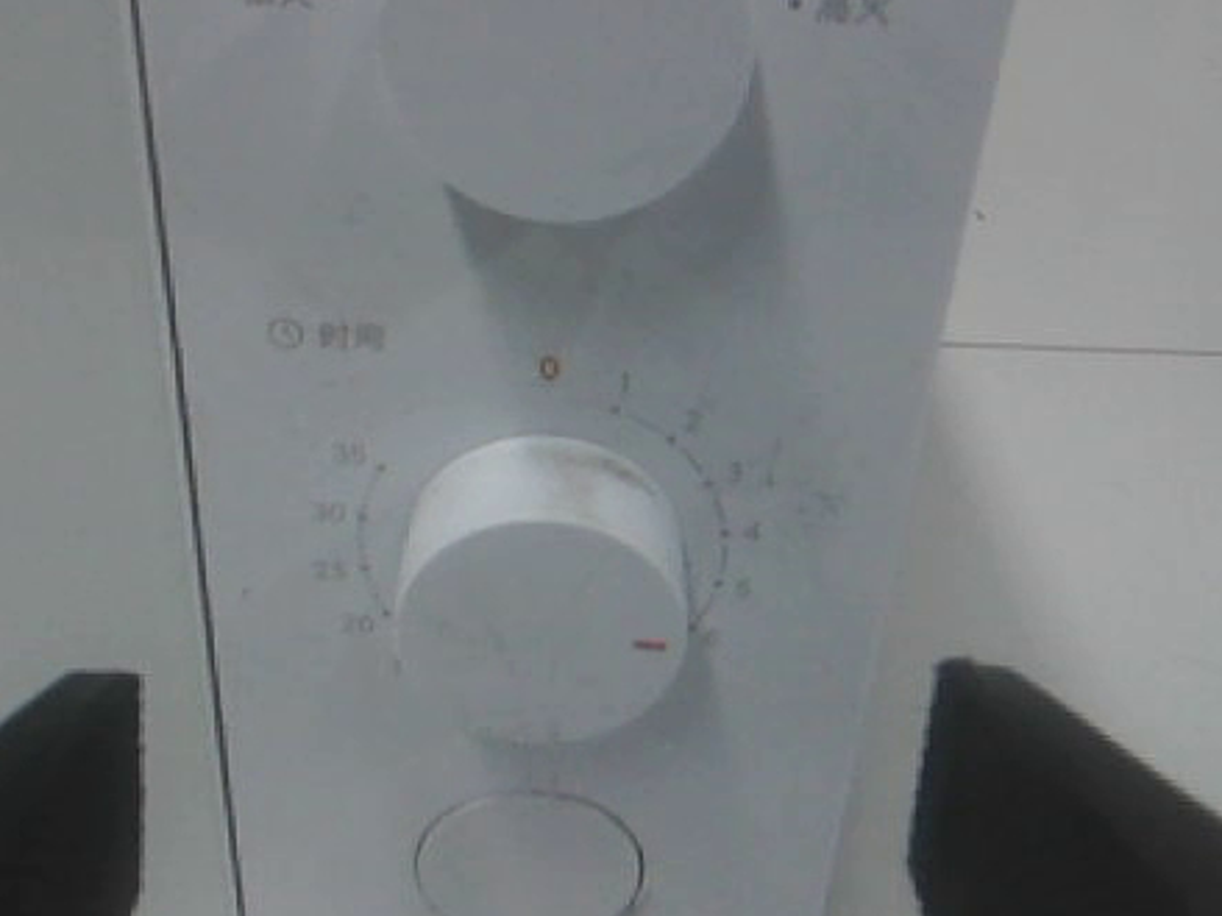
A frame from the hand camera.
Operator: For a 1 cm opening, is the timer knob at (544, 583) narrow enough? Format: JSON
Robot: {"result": false}
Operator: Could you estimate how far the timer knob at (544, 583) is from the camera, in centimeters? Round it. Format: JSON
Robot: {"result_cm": 17}
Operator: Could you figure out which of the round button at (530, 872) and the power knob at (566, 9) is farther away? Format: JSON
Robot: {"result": "round button"}
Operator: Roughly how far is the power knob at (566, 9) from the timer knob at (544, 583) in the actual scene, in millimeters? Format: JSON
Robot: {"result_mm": 71}
